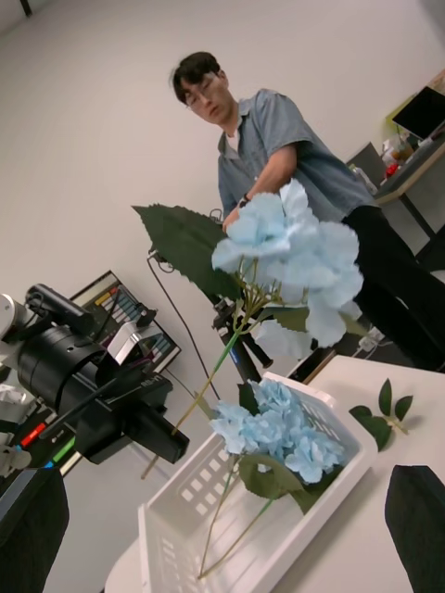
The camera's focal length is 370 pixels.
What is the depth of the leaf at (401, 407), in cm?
54.8
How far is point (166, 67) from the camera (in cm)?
216.6
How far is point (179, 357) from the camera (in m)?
2.229
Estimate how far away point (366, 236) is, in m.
1.239
